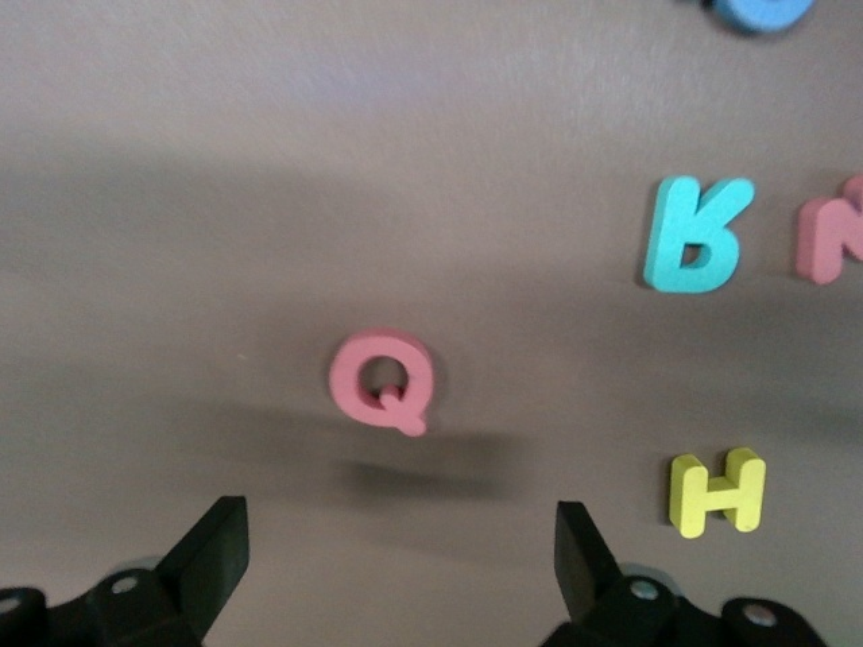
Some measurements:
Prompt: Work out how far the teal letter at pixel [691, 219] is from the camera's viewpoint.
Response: Somewhere near 6.0 in.

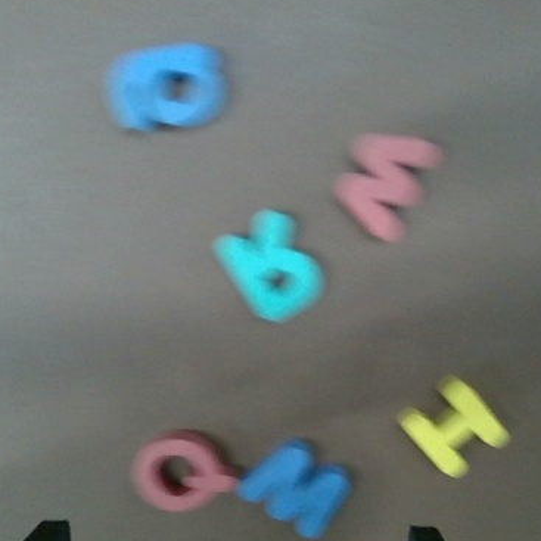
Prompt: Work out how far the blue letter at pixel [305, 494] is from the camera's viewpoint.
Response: Somewhere near 9.1 in.

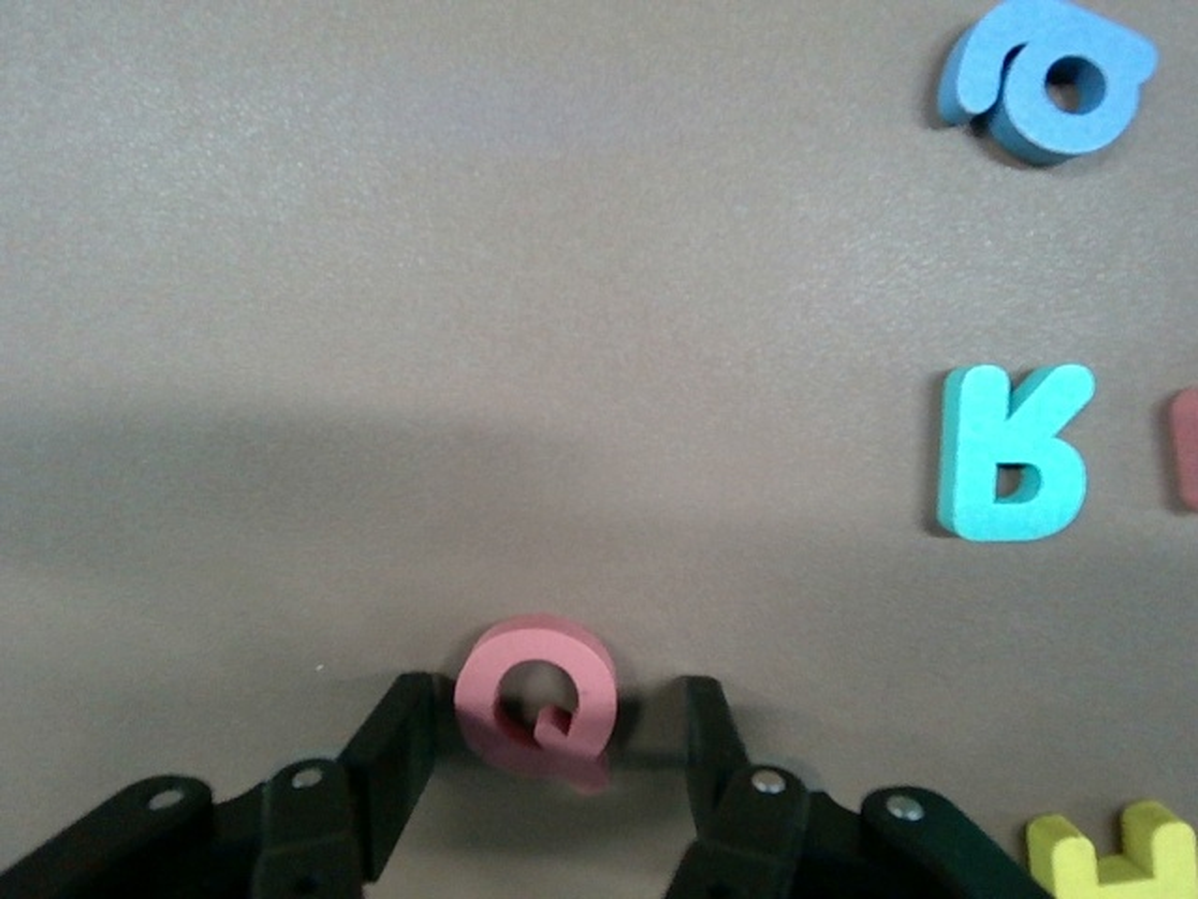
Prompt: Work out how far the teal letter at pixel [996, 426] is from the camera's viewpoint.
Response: Somewhere near 5.4 in.

